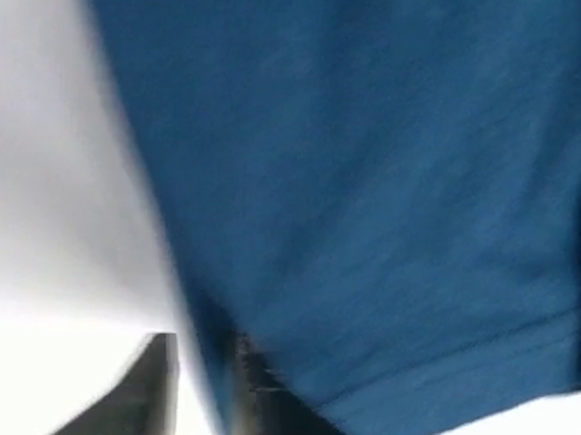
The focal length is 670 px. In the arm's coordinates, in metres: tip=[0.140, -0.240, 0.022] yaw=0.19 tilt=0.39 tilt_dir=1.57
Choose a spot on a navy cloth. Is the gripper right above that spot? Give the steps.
Navy cloth: at (436, 87)
Where the gripper would land: (189, 321)
Offset right in the picture ~ 0.051 m
Offset up in the picture ~ 0.054 m
Picture right, in the arm's axes = (cos(yaw), sin(yaw)) = (cos(0.19), sin(0.19)) = (0.982, 0.189)
Picture up, in the arm's axes = (-sin(yaw), cos(yaw)) = (-0.189, 0.982)
Move = offset right * picture right + offset up * picture up = 0.051 * (0.982, 0.189) + 0.054 * (-0.189, 0.982) = (0.040, 0.063) m
Goal = tip + move = (0.140, -0.240) + (0.040, 0.063) = (0.180, -0.177) m
Distance to move = sqrt(0.040**2 + 0.063**2) = 0.075 m
Lined up (within 0.02 m)? 0.075 >= 0.02, so no
